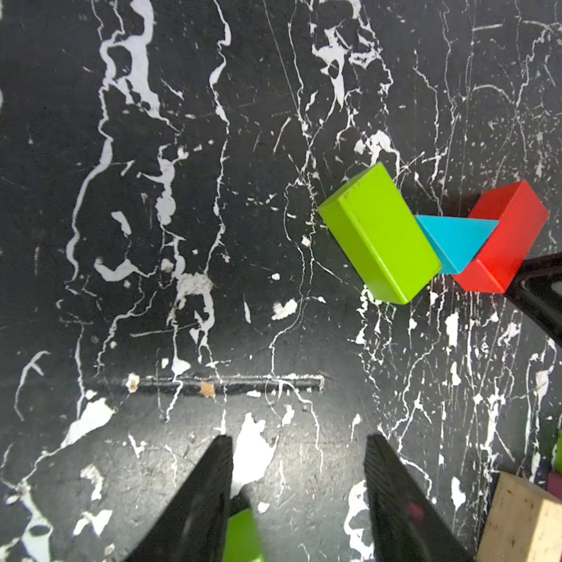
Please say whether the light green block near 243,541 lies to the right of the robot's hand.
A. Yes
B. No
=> B
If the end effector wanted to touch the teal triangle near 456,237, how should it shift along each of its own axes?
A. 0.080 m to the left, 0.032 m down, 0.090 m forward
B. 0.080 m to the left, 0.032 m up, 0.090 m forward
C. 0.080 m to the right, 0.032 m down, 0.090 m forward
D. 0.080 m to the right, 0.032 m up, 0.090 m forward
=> D
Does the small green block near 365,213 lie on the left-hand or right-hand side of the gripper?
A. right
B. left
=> A
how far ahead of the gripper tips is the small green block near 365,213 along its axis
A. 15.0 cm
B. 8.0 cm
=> B
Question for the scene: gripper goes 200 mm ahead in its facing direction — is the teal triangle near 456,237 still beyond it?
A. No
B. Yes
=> A
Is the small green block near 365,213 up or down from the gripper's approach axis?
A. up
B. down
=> A
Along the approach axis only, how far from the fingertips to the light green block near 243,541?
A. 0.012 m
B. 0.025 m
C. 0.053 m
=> A
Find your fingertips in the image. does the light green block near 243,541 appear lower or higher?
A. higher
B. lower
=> B
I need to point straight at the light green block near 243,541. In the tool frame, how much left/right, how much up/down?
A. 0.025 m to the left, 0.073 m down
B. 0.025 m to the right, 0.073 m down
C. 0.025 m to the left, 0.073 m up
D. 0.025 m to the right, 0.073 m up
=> A
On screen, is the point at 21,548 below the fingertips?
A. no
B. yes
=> B
